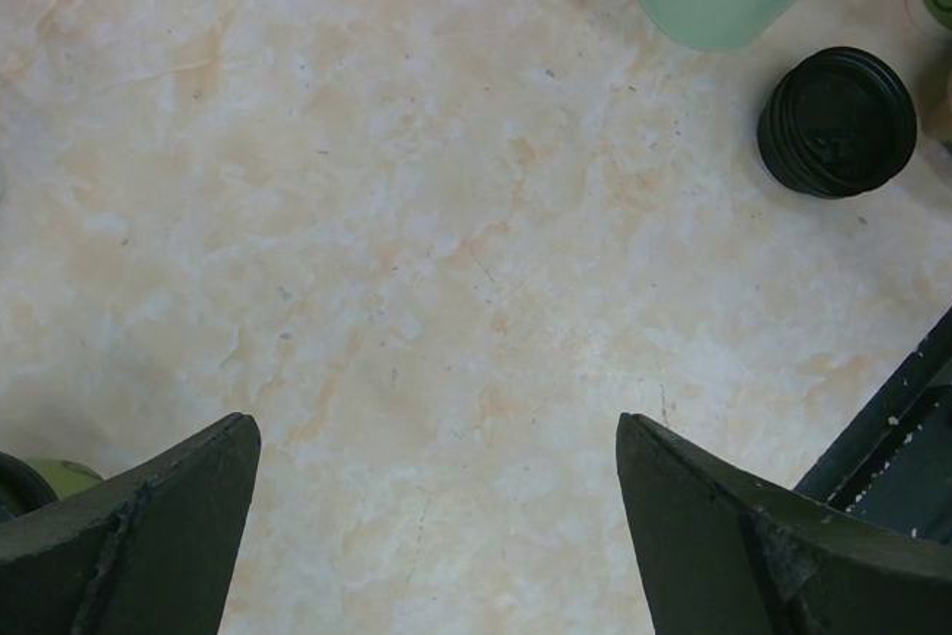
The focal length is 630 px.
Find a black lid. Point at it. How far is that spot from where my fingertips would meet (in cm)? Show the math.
Where the fingertips would meet: pixel (435, 431), depth ≈ 14.9 cm
Black lid: pixel (839, 120), depth ≈ 40.4 cm
Forward = object depth - fingertip depth = 40.4 - 14.9 = 25.5 cm
Right of the fingertips ≈ 26.2 cm
Down from the fingertips ≈ -16.8 cm
Straight-line distance = √(forward² + right² + down²) = √(25.5² + 26.2² + (-16.8)²) = 40.2 cm
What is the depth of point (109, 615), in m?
0.08
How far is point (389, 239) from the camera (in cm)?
38.9
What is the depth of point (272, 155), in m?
0.39
